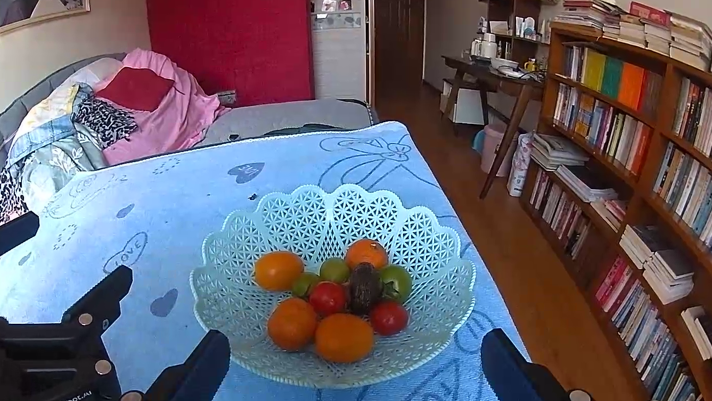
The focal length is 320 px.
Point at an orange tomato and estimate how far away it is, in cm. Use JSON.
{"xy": [292, 324], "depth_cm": 21.0}
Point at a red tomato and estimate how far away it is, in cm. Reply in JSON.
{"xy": [388, 317], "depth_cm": 23.0}
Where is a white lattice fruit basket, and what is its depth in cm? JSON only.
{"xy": [317, 225], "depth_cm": 32.0}
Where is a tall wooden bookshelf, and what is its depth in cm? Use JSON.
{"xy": [595, 262], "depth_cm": 112.1}
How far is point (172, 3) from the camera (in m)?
2.15
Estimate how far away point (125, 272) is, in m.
0.14
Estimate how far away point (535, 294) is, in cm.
119.4
